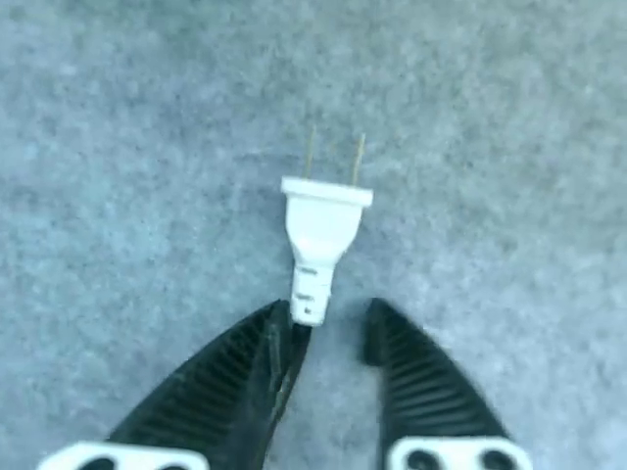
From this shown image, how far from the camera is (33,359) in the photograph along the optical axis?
5.15 inches

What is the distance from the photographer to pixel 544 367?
0.13 metres

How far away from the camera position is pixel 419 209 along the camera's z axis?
127 mm

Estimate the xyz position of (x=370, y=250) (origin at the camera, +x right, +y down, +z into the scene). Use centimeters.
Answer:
(1.3, 0.4, 12.7)

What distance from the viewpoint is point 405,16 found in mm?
128

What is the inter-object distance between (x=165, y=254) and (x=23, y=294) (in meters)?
0.04

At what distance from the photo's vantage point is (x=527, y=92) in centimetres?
12.6

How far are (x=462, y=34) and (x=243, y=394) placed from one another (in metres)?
0.11

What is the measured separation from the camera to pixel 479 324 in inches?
4.96

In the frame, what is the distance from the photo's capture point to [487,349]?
12.6 cm

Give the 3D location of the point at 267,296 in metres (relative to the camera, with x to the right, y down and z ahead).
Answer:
(-0.017, 0.018, 0.128)

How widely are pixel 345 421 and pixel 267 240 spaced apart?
0.186 feet

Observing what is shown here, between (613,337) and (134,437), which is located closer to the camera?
(134,437)

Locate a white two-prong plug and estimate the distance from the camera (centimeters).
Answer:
(321,221), 11.4 centimeters

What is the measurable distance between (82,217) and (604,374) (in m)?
0.16

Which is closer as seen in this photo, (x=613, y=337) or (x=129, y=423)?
(x=129, y=423)

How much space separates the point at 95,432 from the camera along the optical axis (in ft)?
0.43
